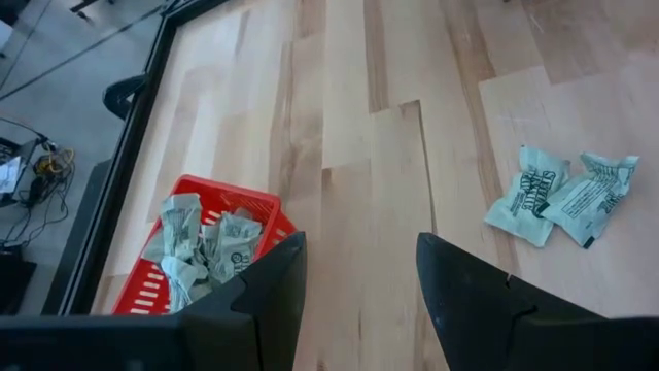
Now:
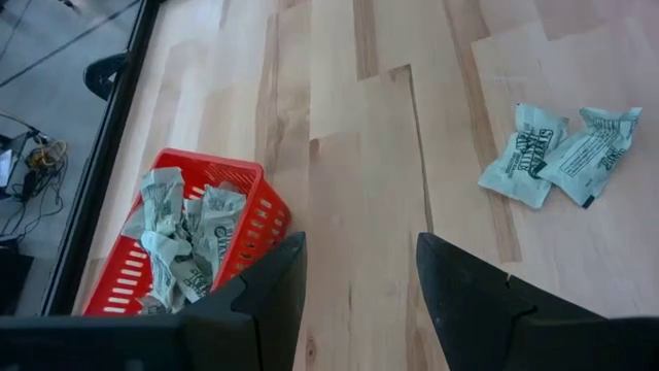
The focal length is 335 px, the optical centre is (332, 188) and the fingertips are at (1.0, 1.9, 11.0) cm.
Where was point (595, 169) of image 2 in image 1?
[595, 212]
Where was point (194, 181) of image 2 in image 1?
[210, 206]
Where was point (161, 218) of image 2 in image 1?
[179, 243]
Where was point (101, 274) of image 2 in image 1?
[120, 295]
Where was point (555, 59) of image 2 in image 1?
[558, 103]
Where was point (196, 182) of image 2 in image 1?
[212, 207]
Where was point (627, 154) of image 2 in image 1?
[625, 199]
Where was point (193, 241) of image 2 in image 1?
[209, 266]
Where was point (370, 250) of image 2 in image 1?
[379, 280]
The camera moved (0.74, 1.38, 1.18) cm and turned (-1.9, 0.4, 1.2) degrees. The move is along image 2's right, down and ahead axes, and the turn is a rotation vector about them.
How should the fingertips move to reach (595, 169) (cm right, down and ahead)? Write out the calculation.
In image 1: (595, 212)
Lens distortion: small
Without the rotation = (595, 212) rotated by (1.9, -0.4, -1.2) degrees = (591, 195)
Disparity in y = 195 - 169 = 26 px
Pixels from centre = 195 - 188 = 7 px
Depth = (focal length * move down - pixels from centre * move ahead) / disparity = (335 * 1.38 - 7 * 1.18) / 26 = (462.3 - 8.26) / 26 = 454.04 / 26 = 17.5 cm
Right of the camera ~ 14.0 cm
Down from the camera ~ -1.0 cm
From the fingertips = (right, down, depth) - fingertips = (14.0, -1.0, 17.5) - (1.0, 1.9, 11.0) = (13.0, -2.9, 6.5) cm
Between the fingers? no
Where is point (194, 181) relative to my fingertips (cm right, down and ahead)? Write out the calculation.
In image 1: (210, 206)
Lens distortion: small
Without the rotation = (210, 206) rotated by (1.9, -0.4, -1.2) degrees = (208, 197)
Disparity in y = 197 - 181 = 16 px
Pixels from centre = 197 - 188 = 9 px
Depth = (focal length * move down - pixels from centre * move ahead) / disparity = (335 * 1.38 - 9 * 1.18) / 16 = (462.3 - 10.62) / 16 = 451.68 / 16 = 28.2 cm
Right of the camera = (x - centre x) * depth / focal length = (194 - 332) * 28.2 / 335 = -11.6 cm
Down from the camera = (y - centre y) * depth / focal length = (181 - 188) * 28.2 / 335 = -0.6 cm
From the fingertips = (right, down, depth) - fingertips = (-11.6, -0.6, 28.2) - (1.0, 1.9, 11.0) = (-12.6, -2.5, 17.2) cm
Between the fingers? no
